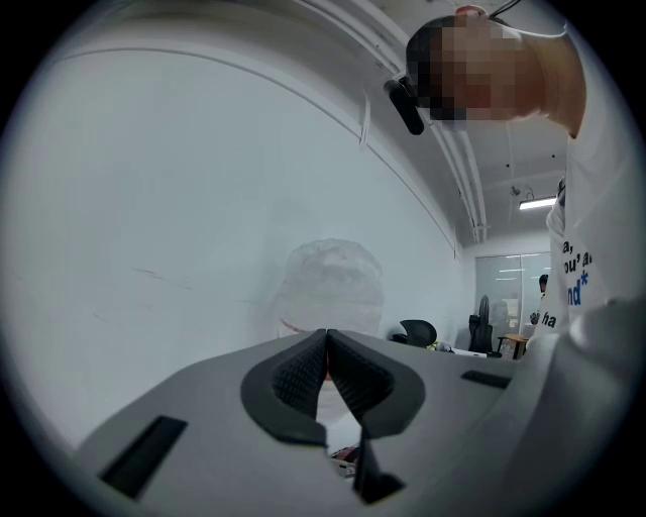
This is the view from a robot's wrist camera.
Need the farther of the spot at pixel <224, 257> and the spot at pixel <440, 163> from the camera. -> the spot at pixel <440, 163>
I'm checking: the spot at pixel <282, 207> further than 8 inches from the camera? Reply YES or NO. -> YES
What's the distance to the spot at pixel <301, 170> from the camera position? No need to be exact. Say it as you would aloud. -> twenty-one inches
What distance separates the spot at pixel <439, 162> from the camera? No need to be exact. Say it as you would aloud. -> sixty-three inches
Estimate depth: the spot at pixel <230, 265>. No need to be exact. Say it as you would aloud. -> fifteen inches
